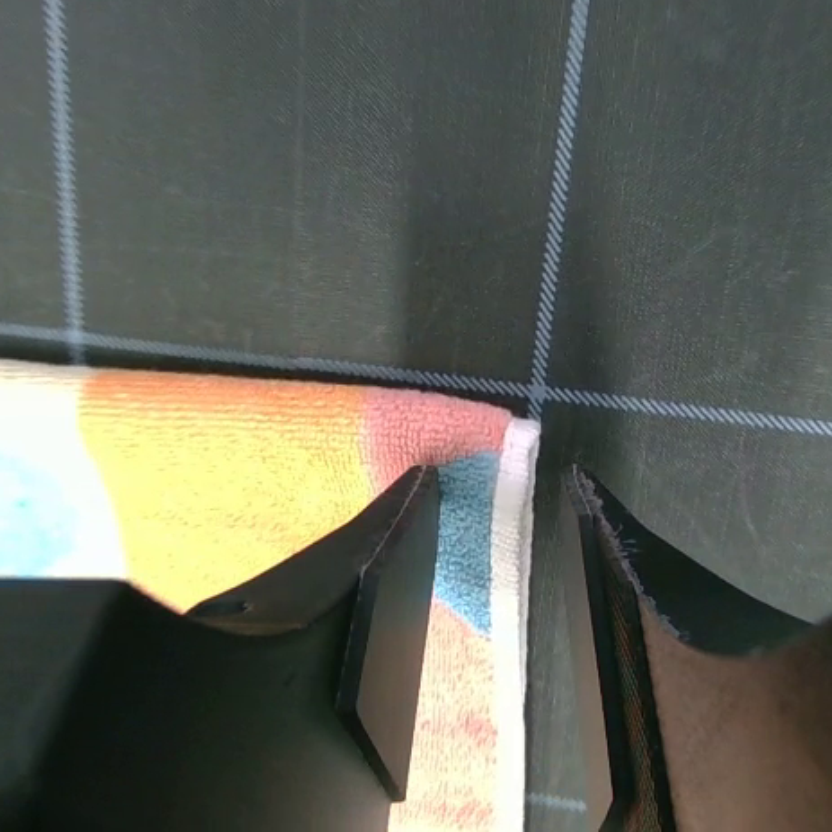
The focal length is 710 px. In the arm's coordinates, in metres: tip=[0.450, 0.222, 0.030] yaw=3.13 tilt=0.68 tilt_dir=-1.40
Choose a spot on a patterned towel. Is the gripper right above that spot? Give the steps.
Patterned towel: pixel (173, 482)
Spot straight below the gripper: (497, 482)
Offset right in the image: about -0.075 m
Offset up in the image: about -0.004 m
Image right, in the arm's axes = (cos(yaw), sin(yaw)) = (cos(3.13), sin(3.13)) = (-1.000, 0.012)
Image up, in the arm's axes = (-sin(yaw), cos(yaw)) = (-0.012, -1.000)
Move = offset right * image right + offset up * image up = -0.075 * (-1.000, 0.012) + (-0.004) * (-0.012, -1.000) = (0.075, 0.003) m
New position = tip + move = (0.450, 0.222) + (0.075, 0.003) = (0.525, 0.225) m
Distance to move = sqrt(0.075^2 + 0.003^2) = 0.075 m
Lined up (within 0.02 m)? 0.075 >= 0.02, so no
